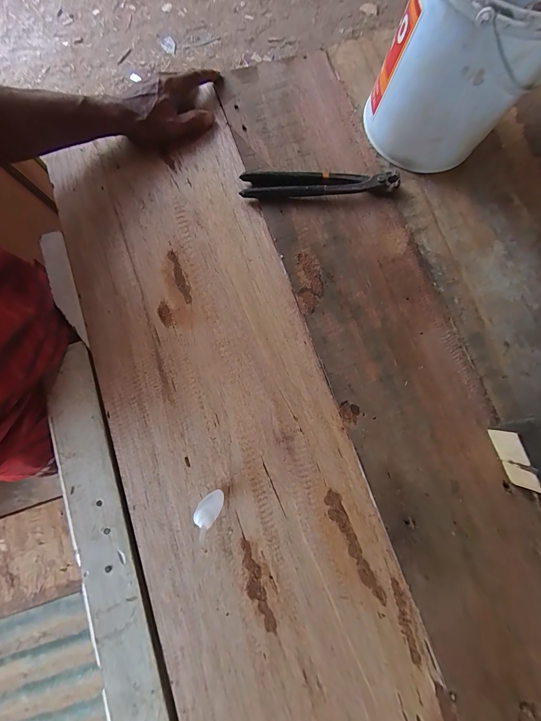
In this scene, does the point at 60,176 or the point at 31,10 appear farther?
the point at 31,10

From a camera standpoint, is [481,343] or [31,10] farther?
[31,10]

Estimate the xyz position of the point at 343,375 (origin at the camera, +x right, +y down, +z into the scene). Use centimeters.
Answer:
(9.3, 1.6, 40.4)

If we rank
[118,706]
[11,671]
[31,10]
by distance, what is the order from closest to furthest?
[118,706] < [11,671] < [31,10]

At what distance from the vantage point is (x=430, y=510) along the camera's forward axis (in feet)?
1.300

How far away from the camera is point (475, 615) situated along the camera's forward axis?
38.7cm

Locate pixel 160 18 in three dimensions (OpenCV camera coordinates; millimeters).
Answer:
(-592, -1838, 1457)

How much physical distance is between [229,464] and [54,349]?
255mm

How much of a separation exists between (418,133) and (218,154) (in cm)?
27.3

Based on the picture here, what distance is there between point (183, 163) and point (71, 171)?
168 mm

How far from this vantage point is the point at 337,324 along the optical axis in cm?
40.9

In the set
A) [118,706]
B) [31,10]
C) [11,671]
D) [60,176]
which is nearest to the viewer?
[118,706]

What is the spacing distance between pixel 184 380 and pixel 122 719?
0.359m

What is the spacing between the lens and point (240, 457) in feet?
1.270

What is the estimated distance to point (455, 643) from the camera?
0.382 m

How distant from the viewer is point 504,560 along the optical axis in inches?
15.57

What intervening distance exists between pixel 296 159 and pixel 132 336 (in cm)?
35.0

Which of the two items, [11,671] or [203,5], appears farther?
[203,5]

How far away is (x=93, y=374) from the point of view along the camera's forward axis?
1.274 ft

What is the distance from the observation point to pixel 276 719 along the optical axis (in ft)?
1.177

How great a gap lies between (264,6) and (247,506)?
2.431 meters

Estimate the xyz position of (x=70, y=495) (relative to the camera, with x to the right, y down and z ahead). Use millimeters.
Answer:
(-244, 161, 370)

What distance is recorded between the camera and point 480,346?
0.423 meters
